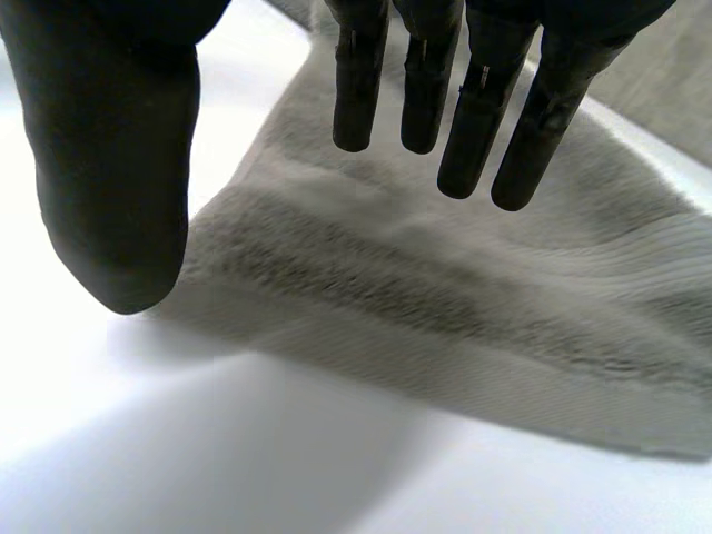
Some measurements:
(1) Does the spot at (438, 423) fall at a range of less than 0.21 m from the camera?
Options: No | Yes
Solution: Yes
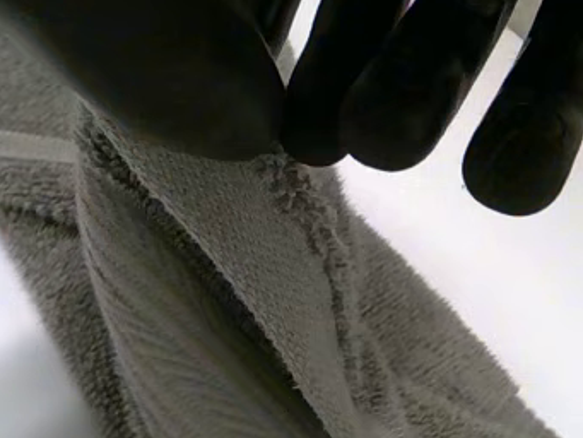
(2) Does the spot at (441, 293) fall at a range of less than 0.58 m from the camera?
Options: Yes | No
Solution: Yes
